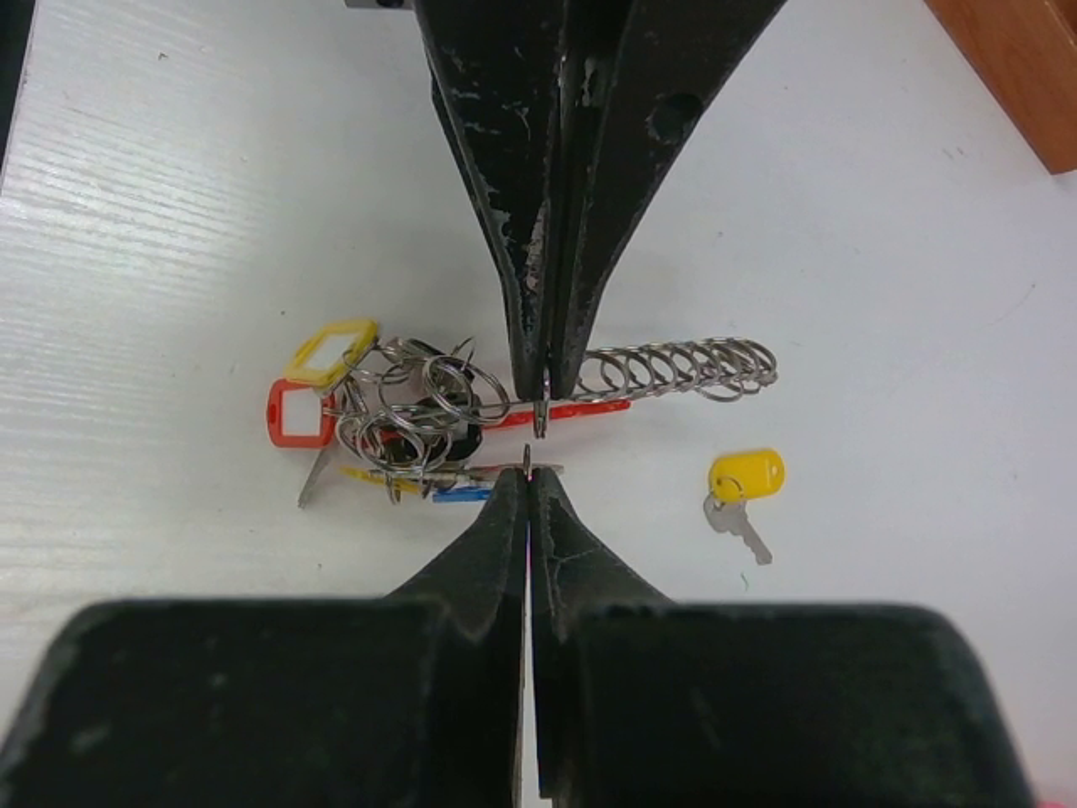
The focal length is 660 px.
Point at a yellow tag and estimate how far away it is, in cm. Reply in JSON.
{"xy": [749, 475], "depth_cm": 31.3}
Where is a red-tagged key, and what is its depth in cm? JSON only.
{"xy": [297, 419], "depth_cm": 20.4}
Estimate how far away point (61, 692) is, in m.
0.03
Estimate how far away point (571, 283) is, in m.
0.13
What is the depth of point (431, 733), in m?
0.04
